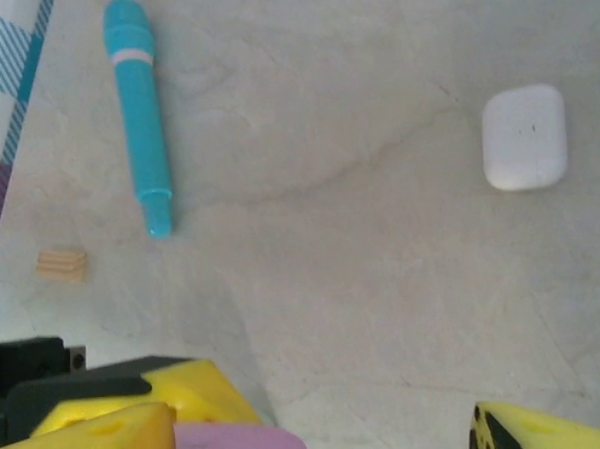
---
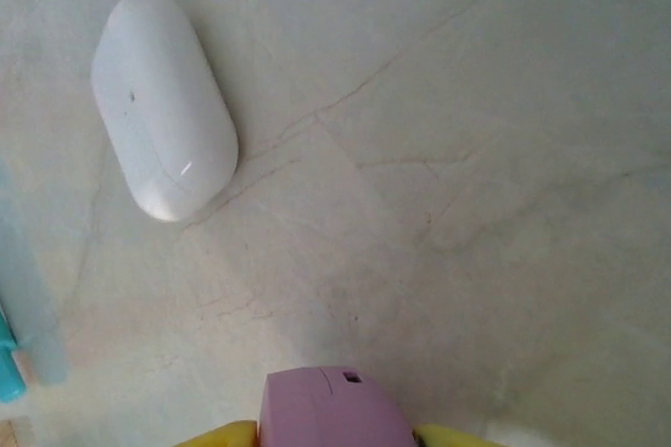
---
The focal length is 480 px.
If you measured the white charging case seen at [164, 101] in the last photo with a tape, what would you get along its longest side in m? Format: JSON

{"value_m": 0.059}

